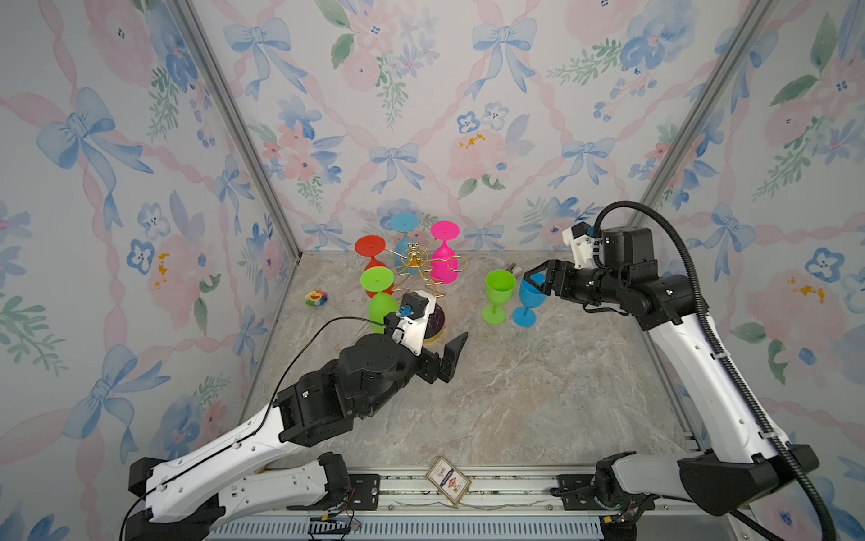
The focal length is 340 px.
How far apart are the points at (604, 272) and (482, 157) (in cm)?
56.5
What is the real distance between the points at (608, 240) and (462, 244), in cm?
73.9
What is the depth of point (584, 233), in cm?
62.1
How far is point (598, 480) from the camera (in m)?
0.681
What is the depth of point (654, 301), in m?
0.462
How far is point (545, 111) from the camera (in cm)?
89.0
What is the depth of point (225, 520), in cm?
48.9
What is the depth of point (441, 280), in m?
0.917
